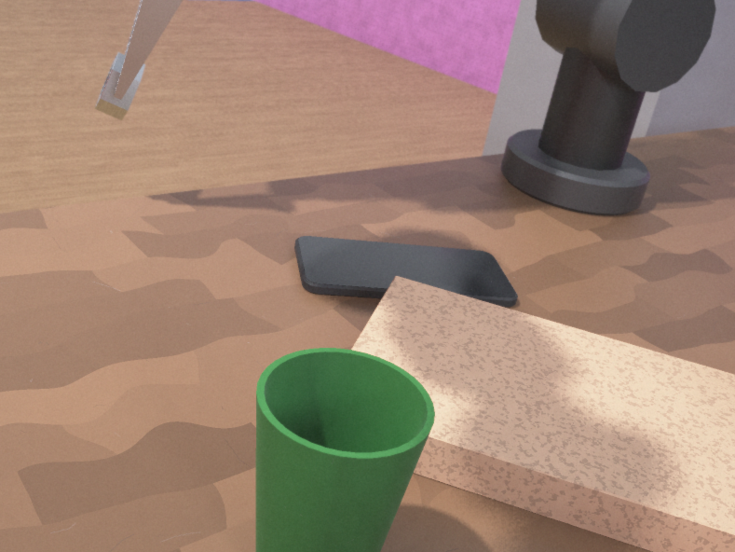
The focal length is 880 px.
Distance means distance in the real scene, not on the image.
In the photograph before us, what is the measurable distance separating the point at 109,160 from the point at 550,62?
1747 mm

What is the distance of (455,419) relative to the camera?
0.457 meters

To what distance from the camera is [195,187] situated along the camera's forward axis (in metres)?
2.730

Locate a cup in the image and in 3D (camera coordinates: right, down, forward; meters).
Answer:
[326,482], at (-0.015, 0.075, 0.318)

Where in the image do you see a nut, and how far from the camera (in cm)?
(110, 88), 61.8 cm

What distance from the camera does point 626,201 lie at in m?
0.826

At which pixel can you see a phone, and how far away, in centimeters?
[388, 260], 64.7 centimeters

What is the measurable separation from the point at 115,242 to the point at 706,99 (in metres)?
1.094

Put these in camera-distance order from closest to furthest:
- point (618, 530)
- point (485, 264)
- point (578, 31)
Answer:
point (618, 530)
point (485, 264)
point (578, 31)

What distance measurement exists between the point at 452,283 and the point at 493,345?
10.9 centimetres

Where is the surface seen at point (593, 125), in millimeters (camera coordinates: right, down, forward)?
(208, -139, 811)

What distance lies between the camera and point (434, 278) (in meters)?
0.635

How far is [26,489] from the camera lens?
15.64 inches

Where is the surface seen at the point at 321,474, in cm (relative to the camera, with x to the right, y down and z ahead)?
(-1.6, 7.1, 31.6)

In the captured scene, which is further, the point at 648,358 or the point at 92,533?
the point at 648,358

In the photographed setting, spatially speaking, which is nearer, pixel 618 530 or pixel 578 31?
pixel 618 530

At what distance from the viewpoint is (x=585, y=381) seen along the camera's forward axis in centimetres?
51.2

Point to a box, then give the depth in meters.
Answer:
[569,420], 0.474 meters

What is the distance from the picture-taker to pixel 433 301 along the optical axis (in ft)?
1.854

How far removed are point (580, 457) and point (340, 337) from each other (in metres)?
0.176

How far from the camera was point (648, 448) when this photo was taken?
0.465 m
